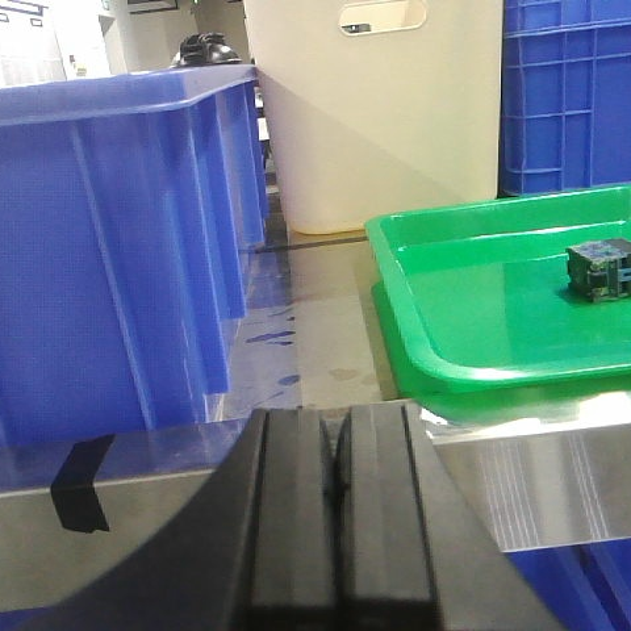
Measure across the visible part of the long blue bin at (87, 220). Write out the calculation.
Physical size ≈ 15.4 cm
Edges: (75, 82), (106, 432)
Apparent size = √((106 - 75)² + (432 - 82)²) = 351 px
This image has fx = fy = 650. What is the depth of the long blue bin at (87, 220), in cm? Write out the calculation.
Depth = focal length × physical size / apparent size = 650 × 15.4 / 351 = 28.5 cm
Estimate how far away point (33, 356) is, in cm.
28.7
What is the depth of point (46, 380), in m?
0.292
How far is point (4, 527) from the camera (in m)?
0.268
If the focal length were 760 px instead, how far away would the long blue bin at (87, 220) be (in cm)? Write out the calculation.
Depth = focal length × physical size / apparent size = 760 × 15.4 / 351 = 33.3 cm
